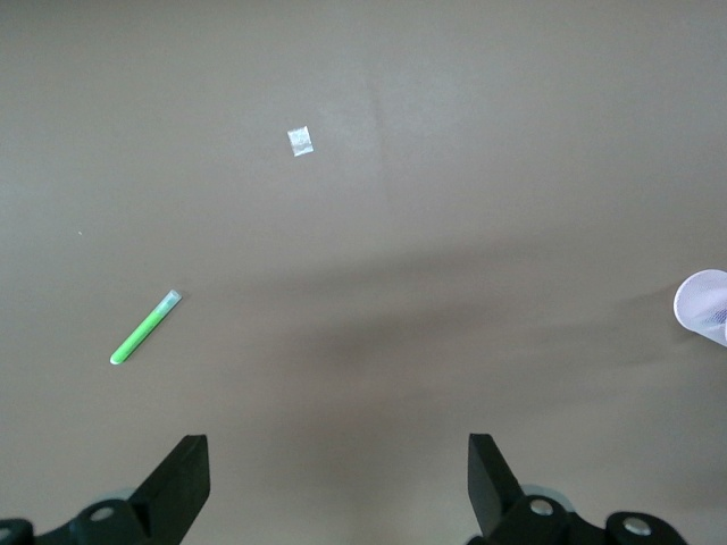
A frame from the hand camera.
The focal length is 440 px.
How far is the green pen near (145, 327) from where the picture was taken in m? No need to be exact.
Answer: approx. 0.57 m
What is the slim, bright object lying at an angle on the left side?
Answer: A green pen or marker
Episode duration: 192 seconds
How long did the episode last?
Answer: 192 seconds
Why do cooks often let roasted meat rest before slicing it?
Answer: Resting helps the meat hold on to its juices when it is cut.
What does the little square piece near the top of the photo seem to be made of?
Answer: It looks like paper or tape.
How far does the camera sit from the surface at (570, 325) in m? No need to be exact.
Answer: approx. 0.56 m
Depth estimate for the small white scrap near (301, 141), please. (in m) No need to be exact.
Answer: approx. 0.52 m
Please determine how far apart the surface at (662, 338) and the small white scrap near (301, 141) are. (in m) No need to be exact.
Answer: approx. 0.52 m
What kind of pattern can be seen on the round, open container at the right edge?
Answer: It has a fine mesh or grid pattern.
